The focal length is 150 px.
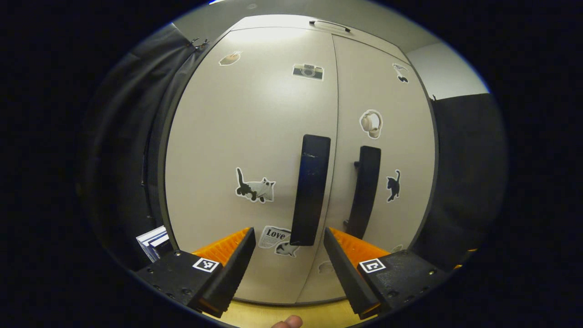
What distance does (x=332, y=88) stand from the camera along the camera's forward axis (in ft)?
0.551

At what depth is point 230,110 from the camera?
0.156 m

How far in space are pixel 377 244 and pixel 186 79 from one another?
0.434 metres

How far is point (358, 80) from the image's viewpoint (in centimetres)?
17.3

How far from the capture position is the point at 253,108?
0.519ft

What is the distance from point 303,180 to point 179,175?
158 millimetres

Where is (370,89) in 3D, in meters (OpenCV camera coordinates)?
(0.125, -0.136, 0.175)

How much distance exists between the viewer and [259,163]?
0.522 ft

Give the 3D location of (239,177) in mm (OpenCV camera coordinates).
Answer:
(-59, 15, 157)

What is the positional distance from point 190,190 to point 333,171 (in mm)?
181

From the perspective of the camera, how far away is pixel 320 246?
6.50 inches

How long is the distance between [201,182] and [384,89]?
320 mm

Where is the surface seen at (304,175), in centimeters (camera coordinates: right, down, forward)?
(1.2, 1.0, 13.4)

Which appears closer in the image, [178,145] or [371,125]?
[178,145]

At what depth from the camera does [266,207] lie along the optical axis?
0.525ft

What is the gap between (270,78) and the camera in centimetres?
16.0

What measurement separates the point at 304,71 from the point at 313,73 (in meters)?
0.014

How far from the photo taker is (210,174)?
0.504ft

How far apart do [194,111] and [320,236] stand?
251 mm

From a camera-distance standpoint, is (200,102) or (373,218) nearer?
(200,102)
